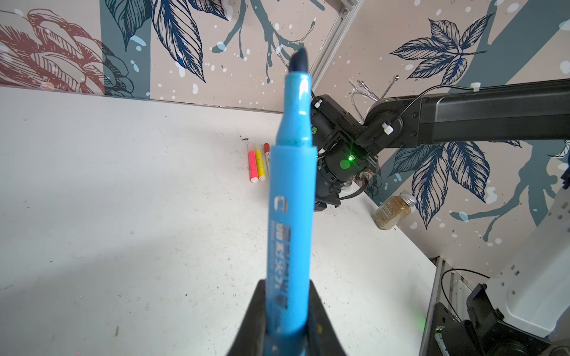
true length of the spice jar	12.2 cm
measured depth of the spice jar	54.9 cm
